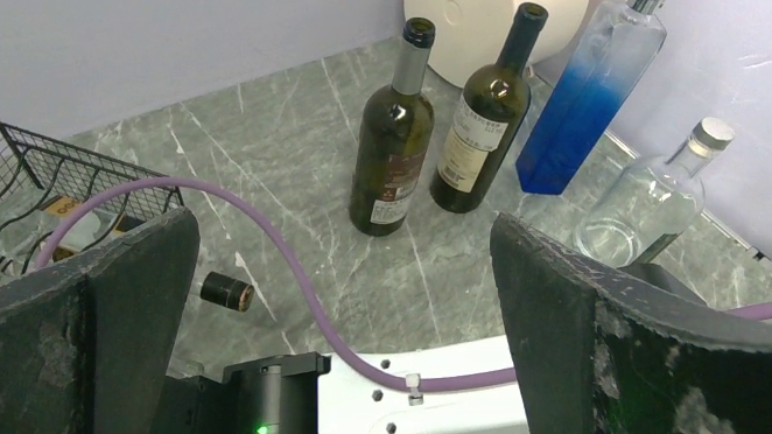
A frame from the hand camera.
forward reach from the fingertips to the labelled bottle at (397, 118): 26.1 cm
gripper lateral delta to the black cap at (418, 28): right: 5.1 cm
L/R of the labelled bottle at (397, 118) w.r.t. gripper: right
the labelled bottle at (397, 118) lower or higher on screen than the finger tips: higher
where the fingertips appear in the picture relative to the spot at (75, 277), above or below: above
